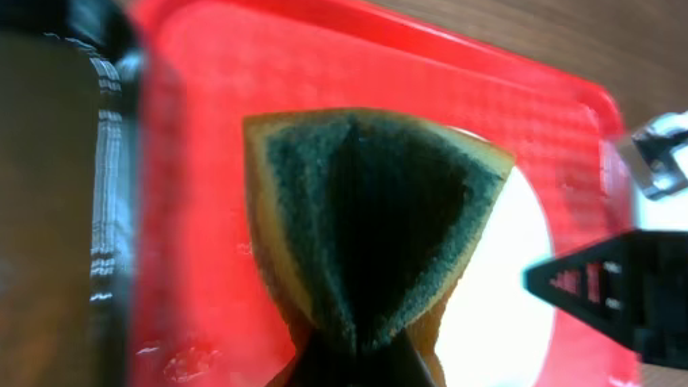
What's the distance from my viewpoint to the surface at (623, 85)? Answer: 43 centimeters
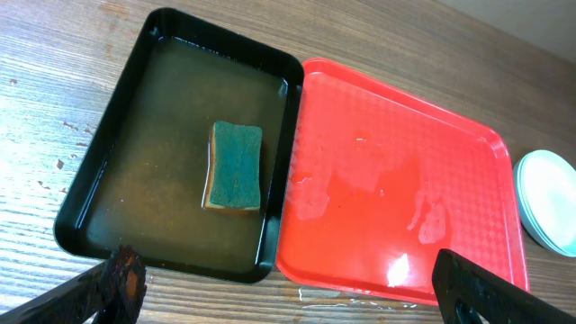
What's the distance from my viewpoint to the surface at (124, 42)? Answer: 33 centimeters
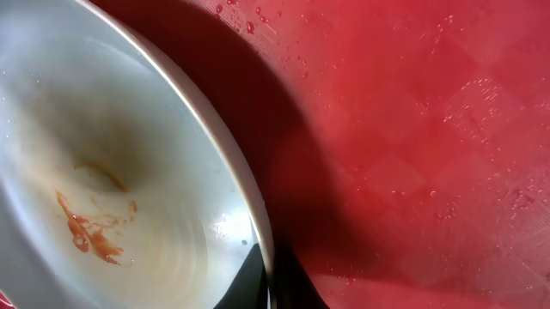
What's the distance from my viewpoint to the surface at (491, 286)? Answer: 8 centimeters
